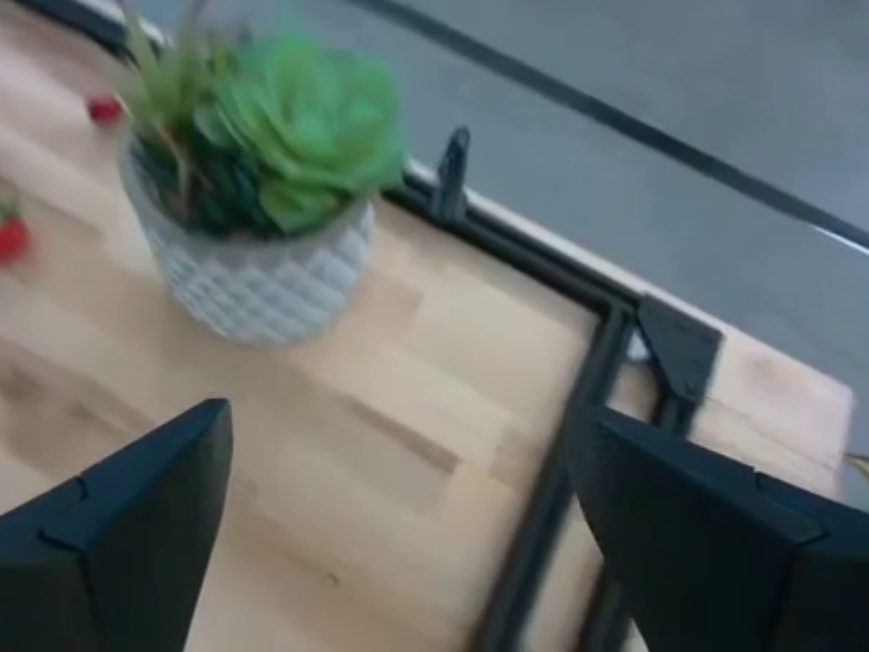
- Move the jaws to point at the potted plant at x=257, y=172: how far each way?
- Left 54 mm, then up 27 mm
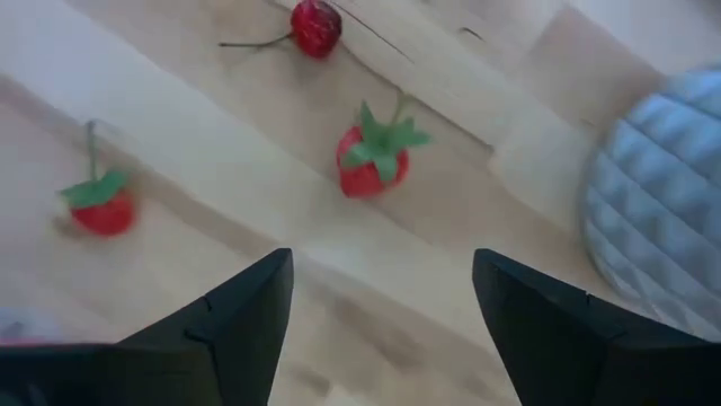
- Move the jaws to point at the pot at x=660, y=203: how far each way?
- Right 98 mm, then up 9 mm
